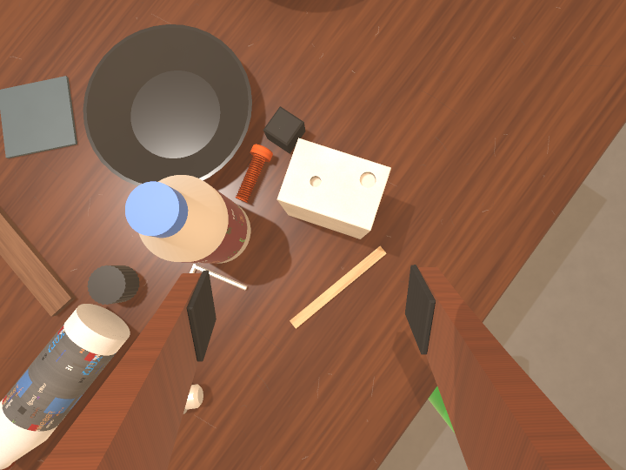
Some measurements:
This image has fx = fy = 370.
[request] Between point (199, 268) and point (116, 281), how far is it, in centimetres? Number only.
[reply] 7
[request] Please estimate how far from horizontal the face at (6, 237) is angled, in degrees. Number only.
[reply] 0
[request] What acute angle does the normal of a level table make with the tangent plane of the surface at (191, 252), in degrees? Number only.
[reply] 32
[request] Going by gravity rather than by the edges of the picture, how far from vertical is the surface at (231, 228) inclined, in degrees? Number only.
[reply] 0
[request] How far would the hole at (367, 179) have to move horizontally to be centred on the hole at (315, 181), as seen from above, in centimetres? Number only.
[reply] 4
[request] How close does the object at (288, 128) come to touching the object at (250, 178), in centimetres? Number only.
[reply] 1
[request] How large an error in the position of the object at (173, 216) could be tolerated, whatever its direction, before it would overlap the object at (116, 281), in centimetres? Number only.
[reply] 5
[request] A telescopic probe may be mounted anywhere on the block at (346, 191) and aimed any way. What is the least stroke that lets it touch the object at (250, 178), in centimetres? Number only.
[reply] 3
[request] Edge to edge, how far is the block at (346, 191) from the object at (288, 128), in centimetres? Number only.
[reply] 2
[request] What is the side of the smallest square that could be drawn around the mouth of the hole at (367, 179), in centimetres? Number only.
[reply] 1
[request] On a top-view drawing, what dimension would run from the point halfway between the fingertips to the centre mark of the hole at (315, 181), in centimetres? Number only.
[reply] 6
